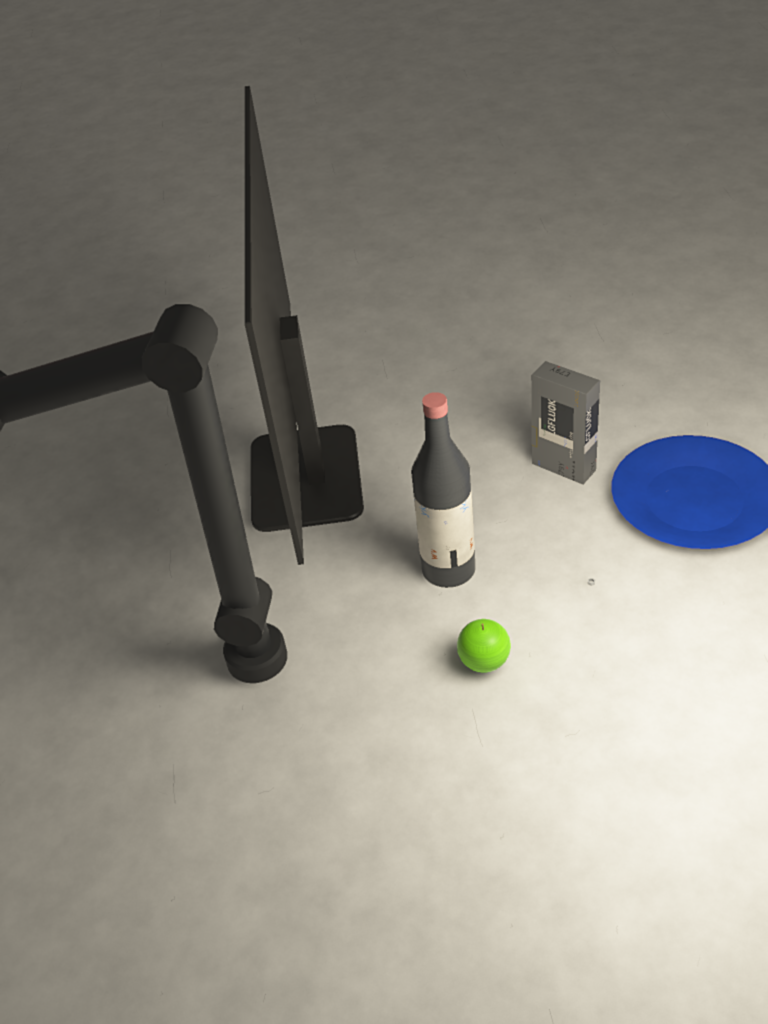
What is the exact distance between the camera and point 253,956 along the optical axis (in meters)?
1.193

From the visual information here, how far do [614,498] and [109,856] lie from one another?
0.834m

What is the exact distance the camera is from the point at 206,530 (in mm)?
1287

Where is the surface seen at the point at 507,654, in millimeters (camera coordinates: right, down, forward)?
(156, 180, 1407)

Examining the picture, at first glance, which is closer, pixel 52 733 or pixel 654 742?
pixel 654 742

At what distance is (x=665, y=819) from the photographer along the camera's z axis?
1260mm

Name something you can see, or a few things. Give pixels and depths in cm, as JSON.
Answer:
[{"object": "box", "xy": [564, 421], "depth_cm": 160.3}, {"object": "monitor", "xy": [286, 385], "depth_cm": 153.9}]

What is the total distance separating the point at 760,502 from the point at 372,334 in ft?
2.469

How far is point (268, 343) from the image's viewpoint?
52.81 inches

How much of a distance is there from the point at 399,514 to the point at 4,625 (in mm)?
586

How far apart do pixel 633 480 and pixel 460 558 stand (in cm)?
31.6

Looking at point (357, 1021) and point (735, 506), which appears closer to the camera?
point (357, 1021)

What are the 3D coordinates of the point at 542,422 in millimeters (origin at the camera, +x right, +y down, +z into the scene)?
(232, -131, 1633)

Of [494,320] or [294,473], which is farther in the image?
[494,320]

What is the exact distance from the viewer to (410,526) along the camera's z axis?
1.635m

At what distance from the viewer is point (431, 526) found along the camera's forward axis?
4.805 ft

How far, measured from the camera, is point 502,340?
194.1 cm

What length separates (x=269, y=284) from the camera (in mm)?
1477
